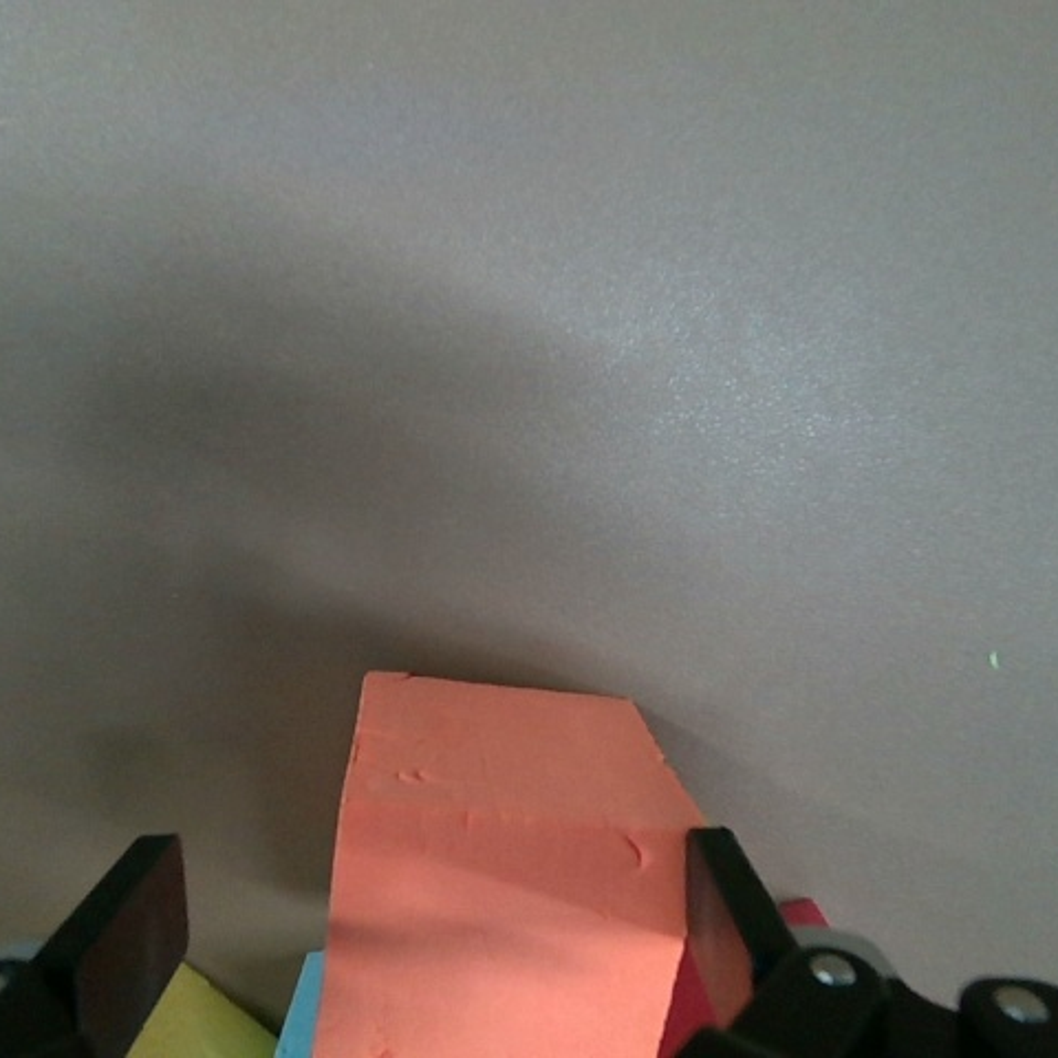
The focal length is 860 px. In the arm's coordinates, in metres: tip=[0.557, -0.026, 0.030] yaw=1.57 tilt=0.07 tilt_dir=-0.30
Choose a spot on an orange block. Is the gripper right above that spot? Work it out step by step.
Orange block: at (510, 880)
Going straight down, the gripper lands at: (436, 843)
Offset right in the image ~ 0.014 m
Offset up in the image ~ 0.008 m, ignoring height (the point only appears below the landing spot because of the viewpoint)
Image right, in the arm's axes = (cos(yaw), sin(yaw)) = (cos(1.57), sin(1.57)) = (0.001, 1.000)
Image up, in the arm's axes = (-sin(yaw), cos(yaw)) = (-1.000, 0.001)
Move = offset right * image right + offset up * image up = 0.014 * (0.001, 1.000) + 0.008 * (-1.000, 0.001) = (-0.008, 0.014) m
Goal = tip + move = (0.557, -0.026) + (-0.008, 0.014) = (0.549, -0.012) m
Length of the move = sqrt((-0.008)**2 + 0.014**2) = 0.016 m
Lined up (within 0.02 m)? 0.016 < 0.02, so yes
